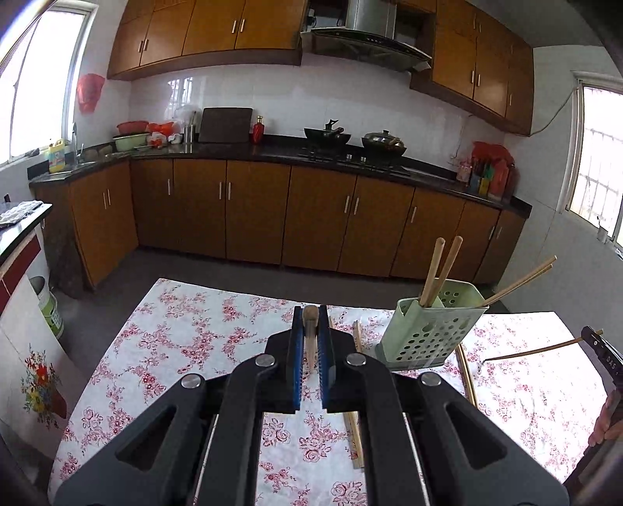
Compute the depth of the floral tablecloth at (187, 343) in camera coordinates. [meters] Tell me briefly. Answer: Depth: 0.32 m.
What is the depth value of the pale green perforated holder at (425, 335)? [meters] Tell me briefly. Answer: I'd estimate 0.29 m.
distance from camera to the spot at (266, 186)? [meters] Tell me briefly. Answer: The depth is 1.34 m.
How far away from the viewer does the spot at (254, 347) sit? [meters] Tell me briefly. Answer: The camera is 0.34 m from the spot at (254, 347).
depth of the spot at (205, 233)
[meters] Tell me briefly. Answer: I'd estimate 1.49 m.
distance camera the spot at (308, 83)
[meters] Tell me briefly. Answer: Looks like 1.51 m.
How far into the scene is the spot at (268, 118), counting from the camera? [meters] Tell me briefly. Answer: I'd estimate 1.64 m.
